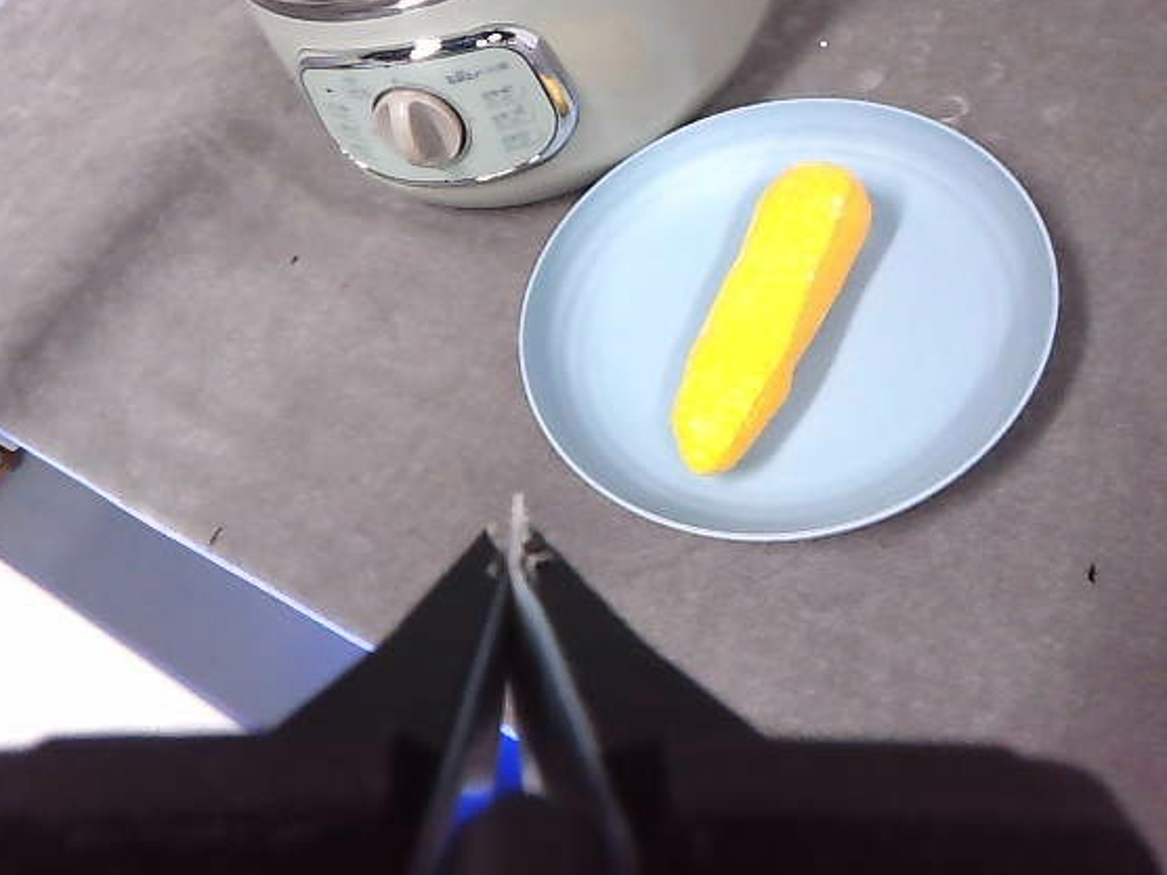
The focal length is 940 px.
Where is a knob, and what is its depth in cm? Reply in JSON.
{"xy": [422, 129], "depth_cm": 39.9}
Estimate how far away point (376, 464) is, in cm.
42.2
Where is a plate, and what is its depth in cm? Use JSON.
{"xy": [922, 366], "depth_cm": 35.1}
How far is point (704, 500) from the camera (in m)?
0.351
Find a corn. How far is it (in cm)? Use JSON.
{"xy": [811, 223], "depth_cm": 35.7}
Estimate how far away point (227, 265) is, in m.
0.533
